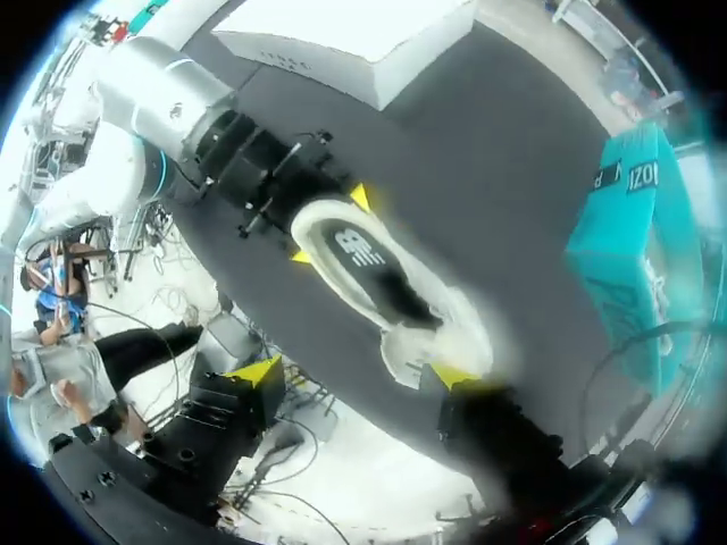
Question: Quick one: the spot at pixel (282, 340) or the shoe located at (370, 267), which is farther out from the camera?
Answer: the spot at pixel (282, 340)

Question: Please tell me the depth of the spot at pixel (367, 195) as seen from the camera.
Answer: 0.296m

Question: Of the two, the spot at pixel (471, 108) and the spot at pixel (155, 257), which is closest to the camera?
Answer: the spot at pixel (471, 108)

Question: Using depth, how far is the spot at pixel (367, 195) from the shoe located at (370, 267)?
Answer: 0.099m

